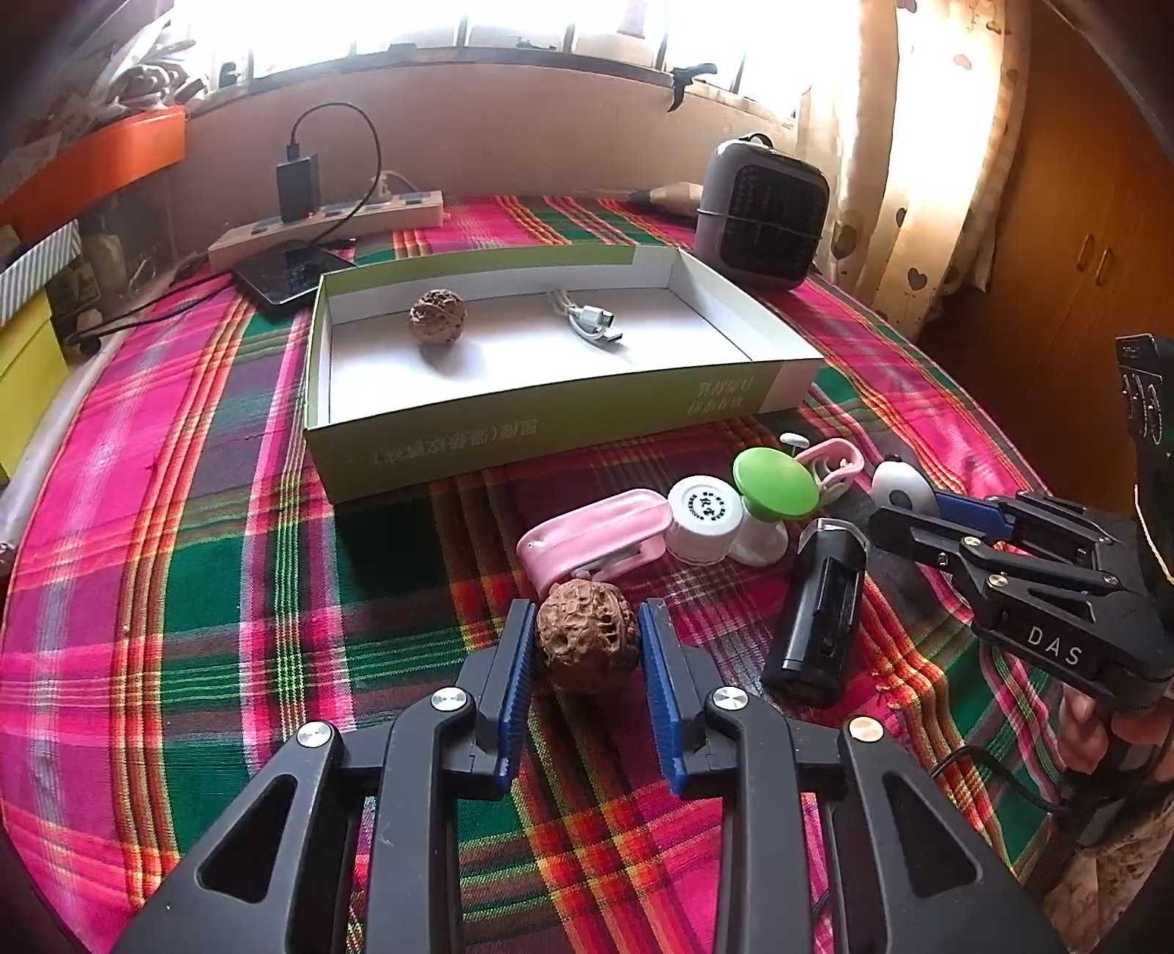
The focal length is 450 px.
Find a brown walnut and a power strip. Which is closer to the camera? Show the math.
Brown walnut: at (585, 644), depth ≈ 10.5 cm
Power strip: at (331, 224), depth ≈ 32.3 cm
Comparison: 10.5 < 32.3
Answer: brown walnut
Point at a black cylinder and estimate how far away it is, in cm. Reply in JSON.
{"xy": [819, 610], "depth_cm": 12.6}
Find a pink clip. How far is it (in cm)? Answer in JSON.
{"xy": [591, 541], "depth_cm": 13.1}
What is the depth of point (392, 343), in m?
0.218
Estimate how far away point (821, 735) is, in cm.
6.9
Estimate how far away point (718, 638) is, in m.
0.138
